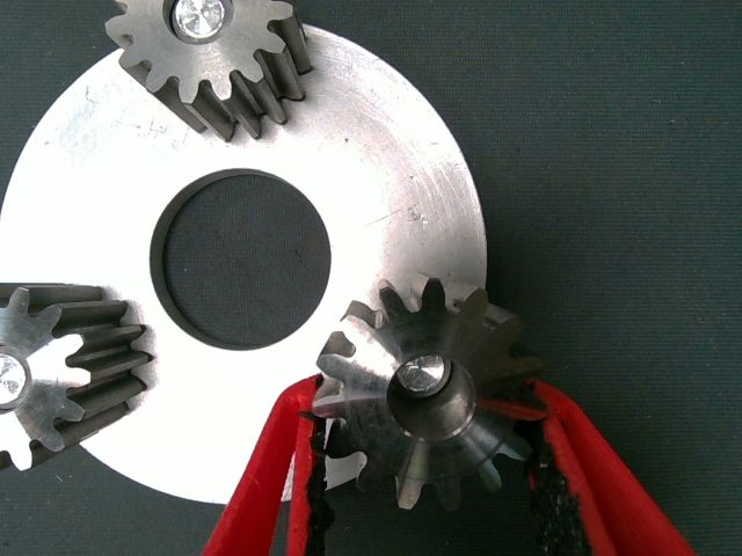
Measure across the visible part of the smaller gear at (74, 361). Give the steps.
Physical size ≈ 3.9 cm
Edges: (74, 286), (74, 444)
Apparent size = 444 - 286 = 158 px
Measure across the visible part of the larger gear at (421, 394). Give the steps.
Physical size ≈ 3.8 cm
Edges: (318, 394), (531, 394)
Apparent size = 531 - 318 = 213 px
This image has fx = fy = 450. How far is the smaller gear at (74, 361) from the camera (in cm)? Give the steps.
Distance = focal length * physical size / apparent size = 450 * 3.9 / 158 = 11.1 cm
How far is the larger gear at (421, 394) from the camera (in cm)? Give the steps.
Distance = focal length * physical size / apparent size = 450 * 3.8 / 213 = 8.0 cm
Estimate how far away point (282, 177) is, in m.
0.128
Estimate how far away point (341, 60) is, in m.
0.127
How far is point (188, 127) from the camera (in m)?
0.126
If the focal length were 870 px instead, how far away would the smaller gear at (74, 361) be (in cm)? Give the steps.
Distance = focal length * physical size / apparent size = 870 * 3.9 / 158 = 21.5 cm
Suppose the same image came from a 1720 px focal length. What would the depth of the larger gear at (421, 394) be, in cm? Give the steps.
Distance = focal length * physical size / apparent size = 1720 * 3.8 / 213 = 30.7 cm
